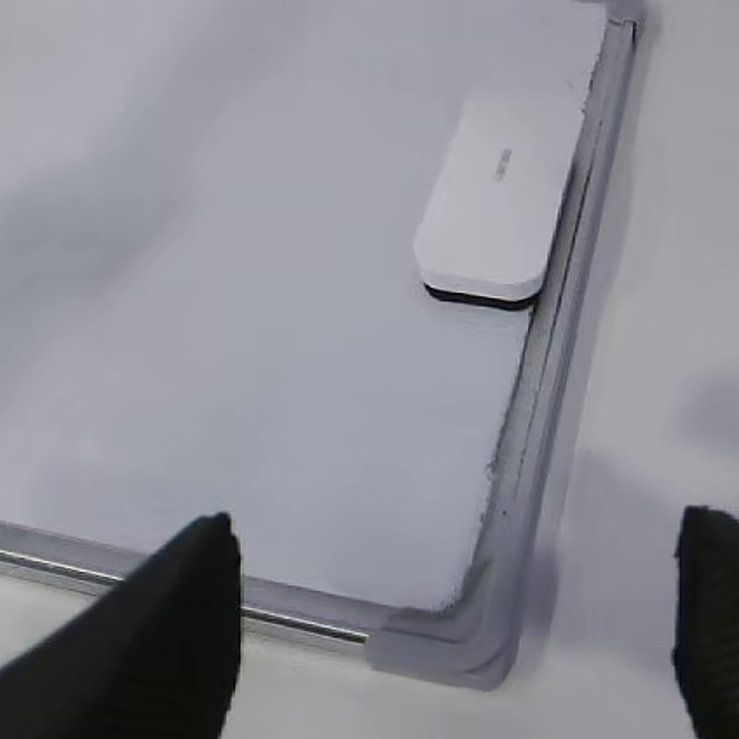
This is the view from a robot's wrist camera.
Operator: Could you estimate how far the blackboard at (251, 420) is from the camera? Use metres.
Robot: 0.369 m.
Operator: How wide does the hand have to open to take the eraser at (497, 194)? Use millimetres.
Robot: 61 mm.
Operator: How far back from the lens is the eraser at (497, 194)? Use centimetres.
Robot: 40.1 cm.
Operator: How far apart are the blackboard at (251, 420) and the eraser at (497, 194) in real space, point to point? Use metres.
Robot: 0.154 m.
